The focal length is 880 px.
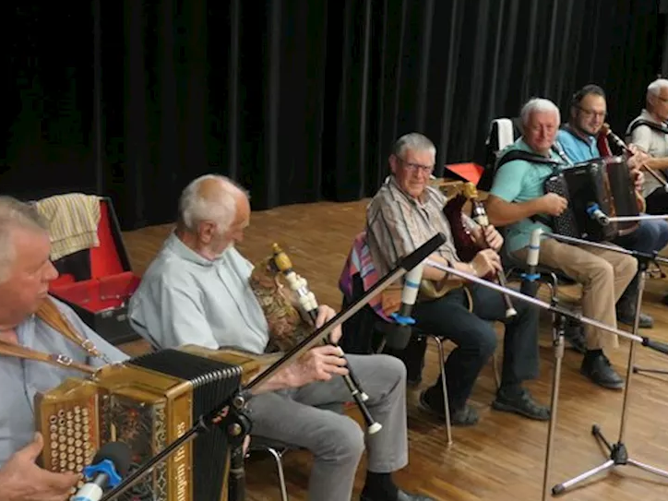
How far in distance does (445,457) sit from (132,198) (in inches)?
143

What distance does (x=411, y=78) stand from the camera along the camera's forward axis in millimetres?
8126

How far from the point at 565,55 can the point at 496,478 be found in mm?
7708

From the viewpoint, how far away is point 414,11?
7.93 m

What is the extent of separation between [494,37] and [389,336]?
663 cm

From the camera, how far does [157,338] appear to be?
99.5 inches

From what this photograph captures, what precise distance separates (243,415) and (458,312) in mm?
1991

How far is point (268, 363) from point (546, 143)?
237 centimetres

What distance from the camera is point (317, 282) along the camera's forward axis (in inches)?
208

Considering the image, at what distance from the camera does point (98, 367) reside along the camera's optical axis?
197 cm

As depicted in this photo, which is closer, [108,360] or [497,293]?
[108,360]

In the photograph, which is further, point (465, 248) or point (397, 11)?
point (397, 11)

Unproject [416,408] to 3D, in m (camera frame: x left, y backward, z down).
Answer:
(-0.35, -3.73, 0.68)

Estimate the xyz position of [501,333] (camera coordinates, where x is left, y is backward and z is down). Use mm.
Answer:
(-888, -4586, 441)

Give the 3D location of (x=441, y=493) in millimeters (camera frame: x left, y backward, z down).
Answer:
(-380, -3075, 861)

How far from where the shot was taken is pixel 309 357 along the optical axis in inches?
92.0

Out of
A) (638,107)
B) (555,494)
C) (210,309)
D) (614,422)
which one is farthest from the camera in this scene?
(638,107)

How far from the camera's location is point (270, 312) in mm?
2730

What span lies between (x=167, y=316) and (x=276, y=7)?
4703 millimetres

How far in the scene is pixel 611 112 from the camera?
1082 centimetres

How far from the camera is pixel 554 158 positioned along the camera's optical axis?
4.21m

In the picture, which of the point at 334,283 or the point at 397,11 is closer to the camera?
the point at 334,283

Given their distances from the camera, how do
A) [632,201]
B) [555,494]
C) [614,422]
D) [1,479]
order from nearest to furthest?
[1,479] < [555,494] < [614,422] < [632,201]
